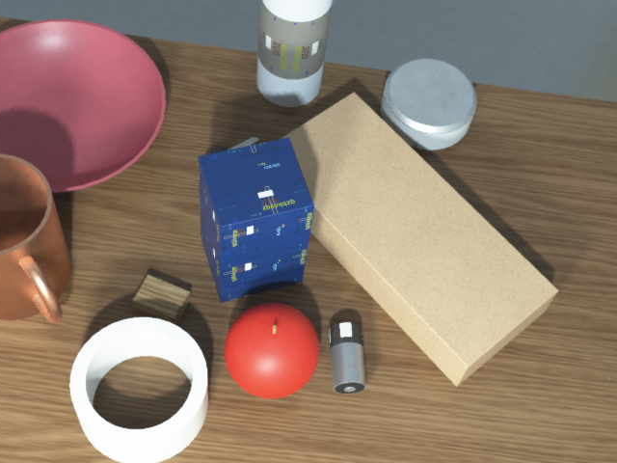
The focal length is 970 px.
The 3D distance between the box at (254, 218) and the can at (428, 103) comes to 0.251 metres.
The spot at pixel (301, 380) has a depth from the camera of 0.722 metres.
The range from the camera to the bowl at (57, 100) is 0.877 metres.
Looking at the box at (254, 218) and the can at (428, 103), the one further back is the can.
